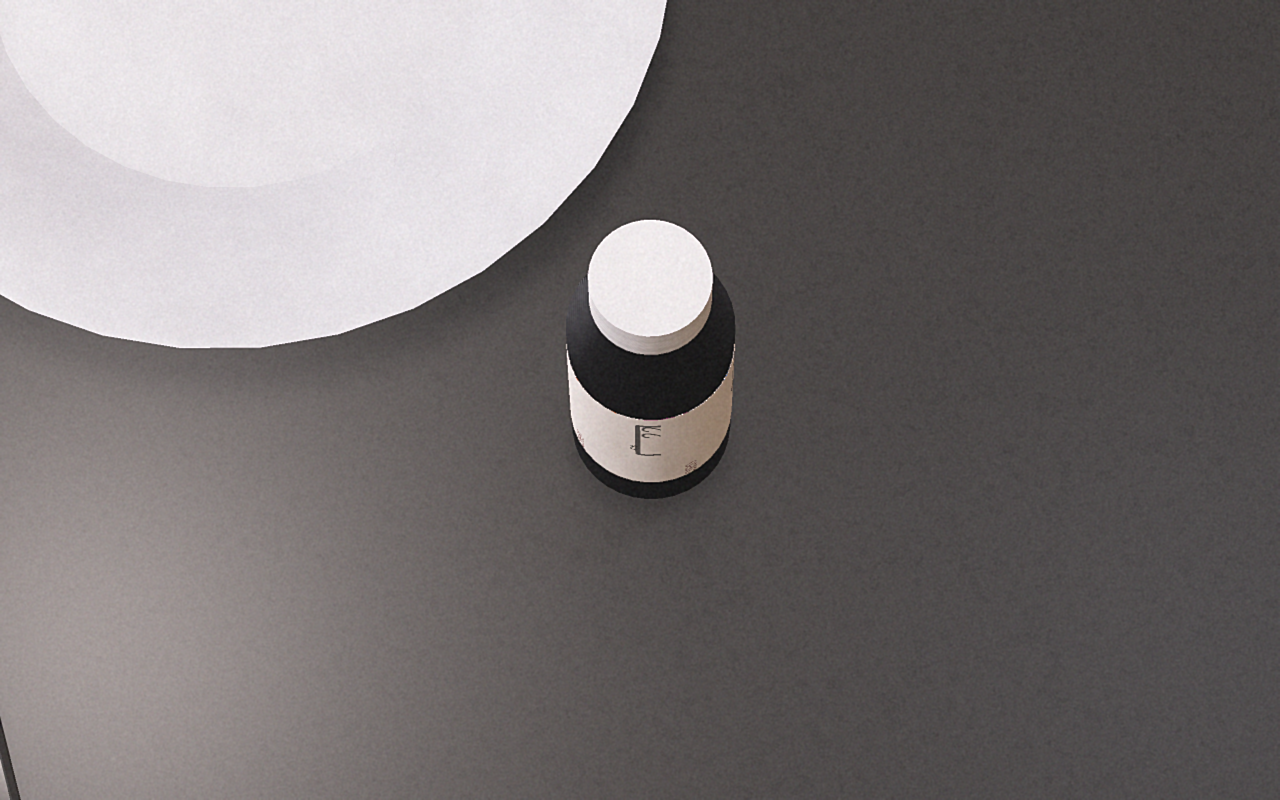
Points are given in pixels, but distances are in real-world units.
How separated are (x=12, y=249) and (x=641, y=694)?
0.207m

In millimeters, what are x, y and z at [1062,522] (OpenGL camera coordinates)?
(112, -32, -1028)

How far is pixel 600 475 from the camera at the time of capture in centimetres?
102.7

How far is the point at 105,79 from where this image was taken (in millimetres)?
1066

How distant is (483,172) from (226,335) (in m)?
0.083

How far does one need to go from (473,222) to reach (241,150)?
0.229 ft

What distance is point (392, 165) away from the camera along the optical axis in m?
1.054

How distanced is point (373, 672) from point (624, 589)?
69mm

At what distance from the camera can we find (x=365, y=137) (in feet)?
3.478

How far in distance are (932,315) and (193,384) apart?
200 mm

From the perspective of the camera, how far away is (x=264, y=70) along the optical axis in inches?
42.00

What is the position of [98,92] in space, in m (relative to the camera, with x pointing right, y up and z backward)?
(-0.149, 0.084, -1.065)

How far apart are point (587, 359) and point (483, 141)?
0.117m

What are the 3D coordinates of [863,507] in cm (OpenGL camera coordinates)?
(5.9, -2.9, -102.9)

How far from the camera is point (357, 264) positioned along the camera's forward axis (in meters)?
1.038

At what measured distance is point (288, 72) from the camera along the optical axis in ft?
3.499

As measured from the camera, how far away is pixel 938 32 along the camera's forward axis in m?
1.074

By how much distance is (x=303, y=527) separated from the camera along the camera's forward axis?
3.373ft
